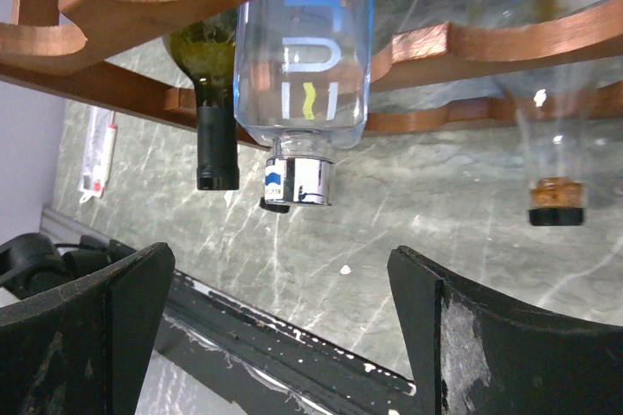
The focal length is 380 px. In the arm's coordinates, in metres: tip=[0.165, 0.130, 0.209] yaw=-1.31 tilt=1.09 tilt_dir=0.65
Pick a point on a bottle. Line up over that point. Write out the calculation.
Bottle: at (305, 38)
Spot straight below the gripper: (431, 246)
Error right in the image ≈ 0.007 m (as if seen from straight overhead; perspective puts the point's pixel left of the landing spot)
Error up in the image ≈ 0.091 m
Image right, in the arm's axes = (cos(yaw), sin(yaw)) = (cos(-1.31), sin(-1.31)) = (0.258, -0.966)
Image up, in the arm's axes = (-sin(yaw), cos(yaw)) = (0.966, 0.258)
Move = error right × image right + error up × image up = 0.007 × (0.258, -0.966) + 0.091 × (0.966, 0.258) = (0.090, 0.017) m
New position = tip + move = (0.165, 0.130) + (0.090, 0.017) = (0.255, 0.147) m
Length of the move = √(0.090² + 0.017²) = 0.092 m
Already lined up (within 0.02 m)? 0.092 ≥ 0.02, so no
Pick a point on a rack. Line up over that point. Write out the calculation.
Rack: at (44, 55)
Spot straight below the gripper: (431, 246)
Error right in the image ≈ -0.120 m
Error up in the image ≈ 0.099 m
Image right, in the arm's axes = (cos(yaw), sin(yaw)) = (cos(-1.31), sin(-1.31)) = (0.258, -0.966)
Image up, in the arm's axes = (-sin(yaw), cos(yaw)) = (0.966, 0.258)
Move = error right × image right + error up × image up = -0.120 × (0.258, -0.966) + 0.099 × (0.966, 0.258) = (0.065, 0.141) m
New position = tip + move = (0.165, 0.130) + (0.065, 0.141) = (0.230, 0.271) m
Length of the move = √(0.065² + 0.141²) = 0.155 m
Already lined up (within 0.02 m)? 0.155 ≥ 0.02, so no
